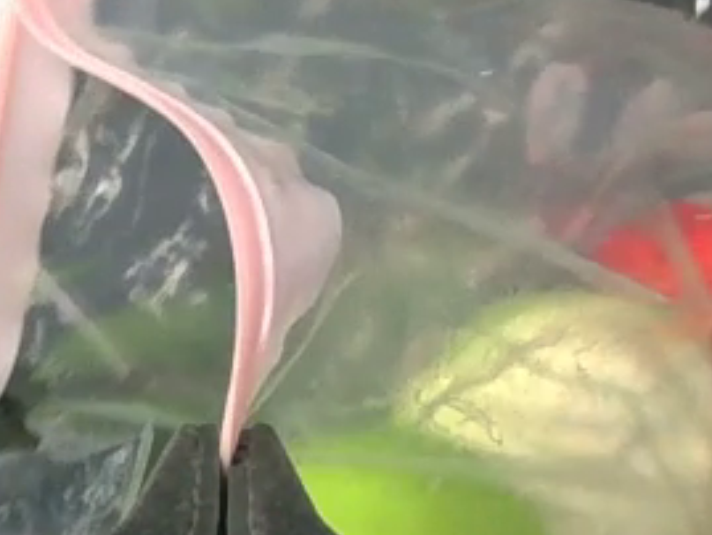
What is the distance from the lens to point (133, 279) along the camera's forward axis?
18.9 centimetres

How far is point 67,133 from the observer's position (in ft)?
0.586

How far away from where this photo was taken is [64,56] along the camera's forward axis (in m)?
0.174

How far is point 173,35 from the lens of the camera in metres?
0.188

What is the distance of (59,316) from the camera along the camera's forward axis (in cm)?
18.9

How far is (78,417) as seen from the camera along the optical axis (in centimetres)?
19.7

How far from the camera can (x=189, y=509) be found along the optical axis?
0.354 ft

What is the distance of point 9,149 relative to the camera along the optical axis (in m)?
0.177

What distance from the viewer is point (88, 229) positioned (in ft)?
0.606
